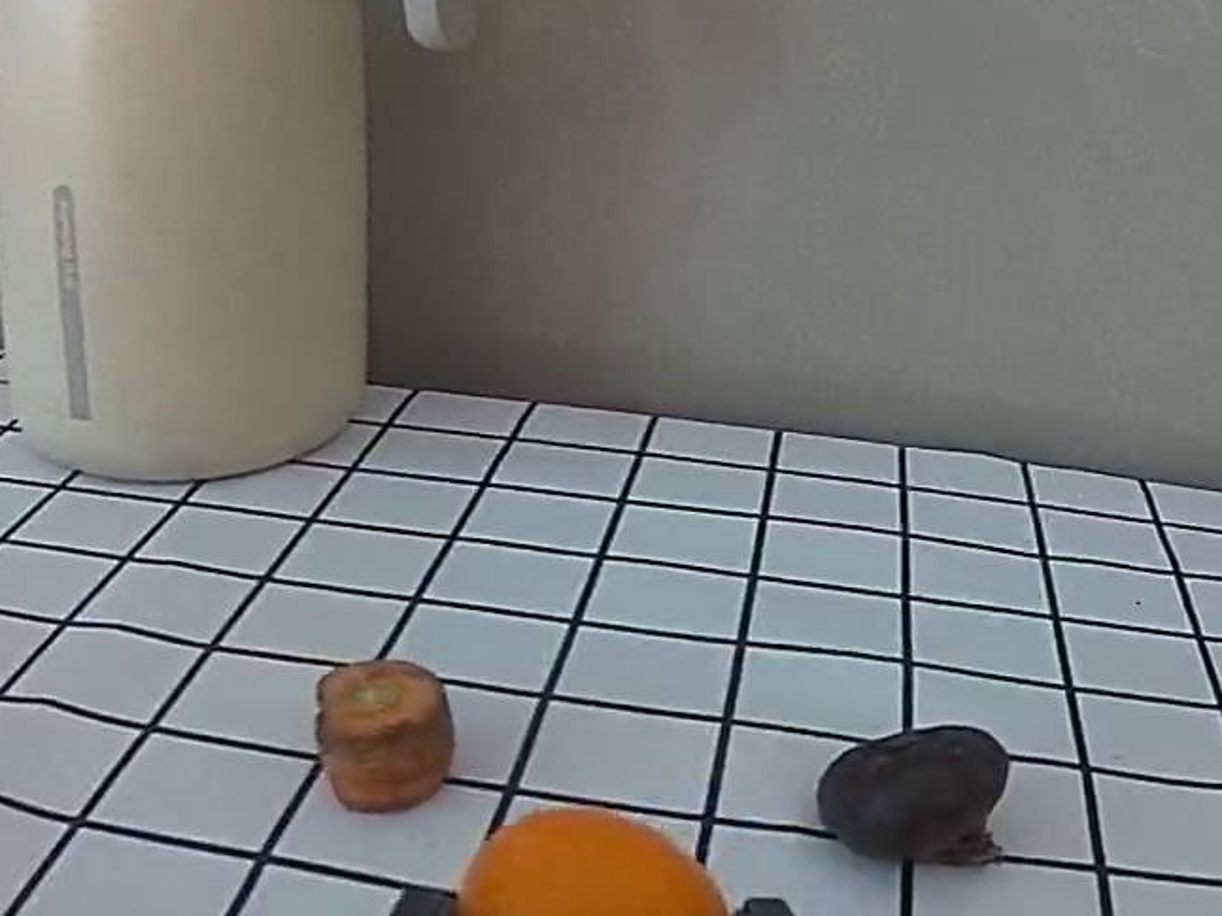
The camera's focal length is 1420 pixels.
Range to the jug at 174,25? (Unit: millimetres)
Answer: about 391 millimetres
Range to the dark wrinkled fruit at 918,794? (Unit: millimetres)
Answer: about 300 millimetres
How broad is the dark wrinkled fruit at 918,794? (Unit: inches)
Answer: about 1.1 inches
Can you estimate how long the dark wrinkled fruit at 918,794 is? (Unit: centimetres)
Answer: about 4.1 centimetres
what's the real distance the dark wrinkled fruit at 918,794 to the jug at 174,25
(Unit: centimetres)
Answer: about 30.7 centimetres
